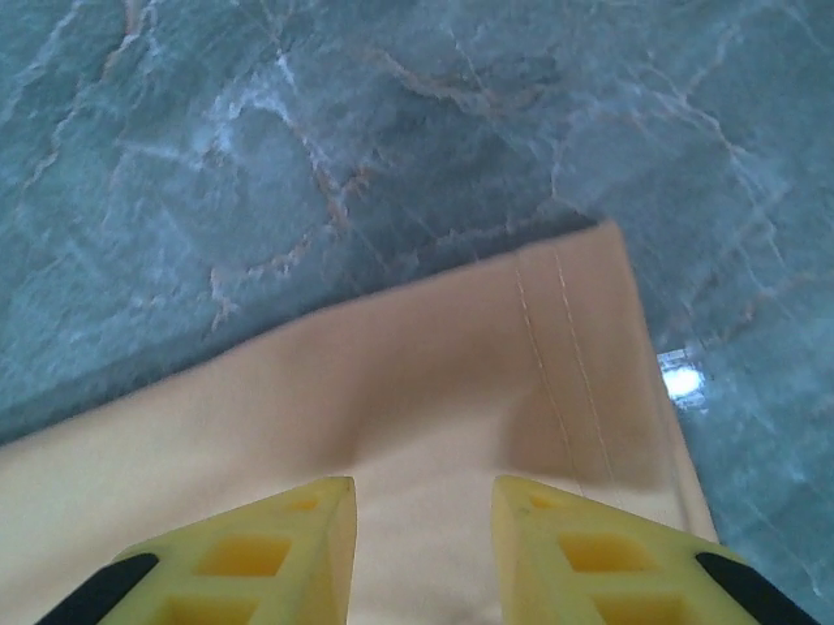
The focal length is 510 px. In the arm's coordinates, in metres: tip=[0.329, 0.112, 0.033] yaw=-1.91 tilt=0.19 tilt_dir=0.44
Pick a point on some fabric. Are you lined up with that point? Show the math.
Fabric: pixel (508, 363)
Spot straight below the gripper: (433, 454)
Error right in the picture ≈ 0.015 m
Error up in the picture ≈ 0.021 m
Picture right, in the arm's axes = (cos(yaw), sin(yaw)) = (cos(-1.91), sin(-1.91)) = (-0.333, -0.943)
Picture up, in the arm's axes = (-sin(yaw), cos(yaw)) = (0.943, -0.333)
Move = error right × picture right + error up × picture up = 0.015 × (-0.333, -0.943) + 0.021 × (0.943, -0.333) = (0.015, -0.021) m
Goal = tip + move = (0.329, 0.112) + (0.015, -0.021) = (0.344, 0.091) m
Length of the move = √(0.015² + (-0.021)²) = 0.026 m
Lined up (within 0.02 m)? 0.026 ≥ 0.02, so no
